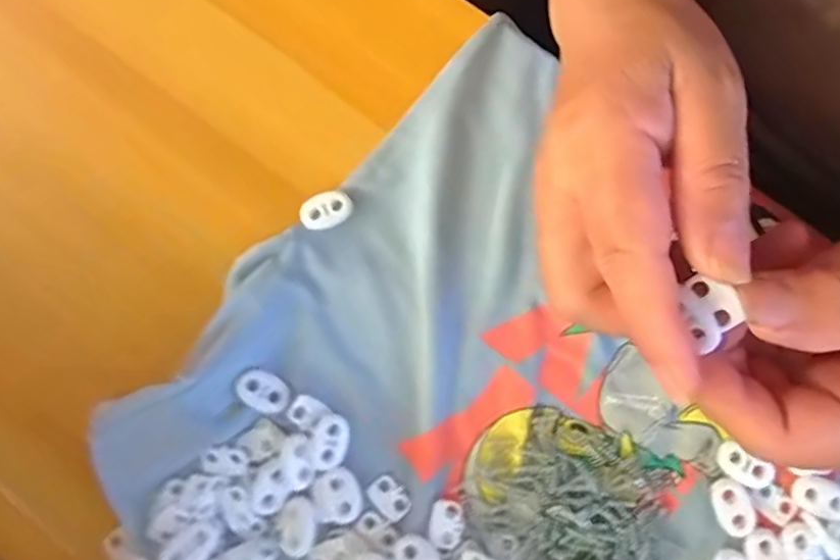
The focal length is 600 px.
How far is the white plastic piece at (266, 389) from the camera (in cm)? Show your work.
Opposite edges: (238, 378), (287, 405)
Actual size ≈ 2.4 cm
Size in pixels = √((287 - 238)² + (405 - 378)²) = 56 px
Distance = focal length · actual size / size in pixels = 600 · 2.4 / 56 = 25.7 cm
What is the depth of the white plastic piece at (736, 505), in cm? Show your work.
Opposite edges: (722, 478), (744, 538)
Actual size ≈ 2.6 cm
Size in pixels = √((744 - 722)² + (538 - 478)²) = 64 px
Distance = focal length · actual size / size in pixels = 600 · 2.6 / 64 = 24.4 cm
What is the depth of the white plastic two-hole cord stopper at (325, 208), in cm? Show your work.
Opposite edges: (299, 210), (353, 210)
Actual size ≈ 2.4 cm
Size in pixels = 353 - 299 = 54 px
Distance = focal length · actual size / size in pixels = 600 · 2.4 / 54 = 26.7 cm
